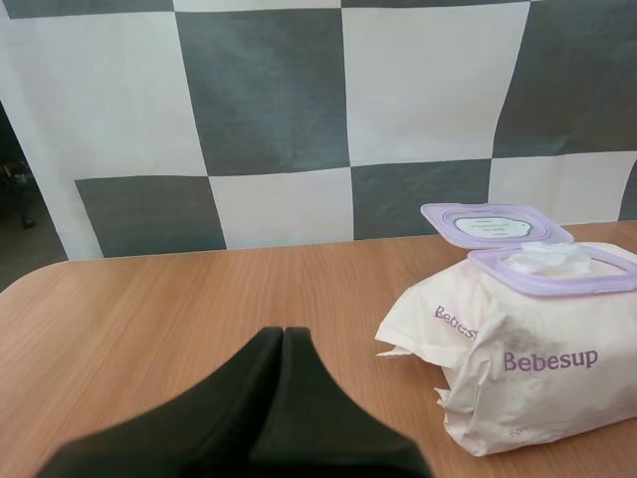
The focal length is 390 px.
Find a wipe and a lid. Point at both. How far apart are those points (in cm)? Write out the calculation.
Wipe: pixel (540, 370), depth ≈ 21.5 cm
Lid: pixel (472, 226), depth ≈ 30.5 cm
Gap in the image plane ≈ 8.4 cm
Depth gap = 30.5 - 21.5 = 9.0 cm
Straight-line distance = √(gap in the image plane² + depth gap²) = √(8.4² + 9.0²) = 12.3 cm
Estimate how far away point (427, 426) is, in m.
0.251
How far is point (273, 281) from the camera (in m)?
0.413
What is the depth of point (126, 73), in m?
0.376
